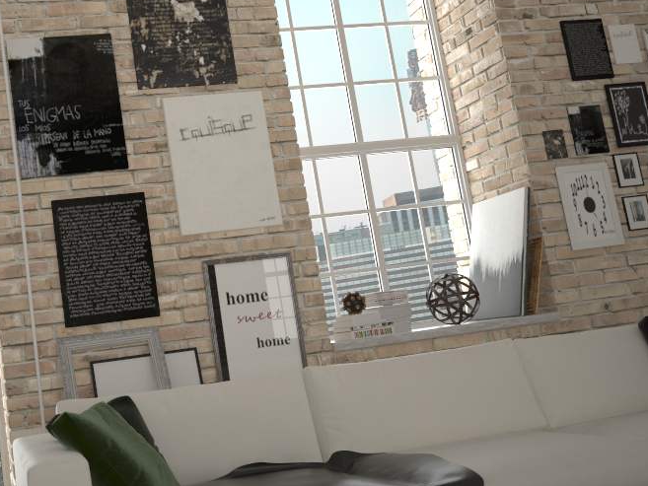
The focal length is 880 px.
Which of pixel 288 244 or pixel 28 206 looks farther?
pixel 288 244

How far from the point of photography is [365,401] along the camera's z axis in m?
3.56

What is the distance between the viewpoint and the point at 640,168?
233 inches

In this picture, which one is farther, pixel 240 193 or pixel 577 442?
pixel 240 193

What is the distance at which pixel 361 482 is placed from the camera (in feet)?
9.23

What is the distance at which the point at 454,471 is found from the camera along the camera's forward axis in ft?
9.53

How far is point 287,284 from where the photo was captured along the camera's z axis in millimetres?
4935

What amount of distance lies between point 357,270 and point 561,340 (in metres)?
2.03

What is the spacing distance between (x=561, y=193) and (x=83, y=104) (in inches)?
115

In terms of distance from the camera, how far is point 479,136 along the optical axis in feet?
19.8

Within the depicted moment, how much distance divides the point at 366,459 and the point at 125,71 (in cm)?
257

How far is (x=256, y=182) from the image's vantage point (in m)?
4.93

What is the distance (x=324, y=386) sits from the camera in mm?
3549

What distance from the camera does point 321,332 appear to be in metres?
4.98

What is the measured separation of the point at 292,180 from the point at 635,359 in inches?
77.2

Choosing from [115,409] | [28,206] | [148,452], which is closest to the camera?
[148,452]

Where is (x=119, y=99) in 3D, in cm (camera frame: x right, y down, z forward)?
(-112, -80, 474)

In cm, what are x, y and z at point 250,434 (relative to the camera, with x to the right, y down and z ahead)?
(-28, 72, 336)

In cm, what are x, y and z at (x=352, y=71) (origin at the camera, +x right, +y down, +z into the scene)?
(19, -117, 608)

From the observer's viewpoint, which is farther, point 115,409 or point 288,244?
point 288,244

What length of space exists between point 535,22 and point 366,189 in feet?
4.82

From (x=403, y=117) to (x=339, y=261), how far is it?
112 cm

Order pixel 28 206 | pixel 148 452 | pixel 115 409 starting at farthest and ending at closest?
pixel 28 206 → pixel 115 409 → pixel 148 452
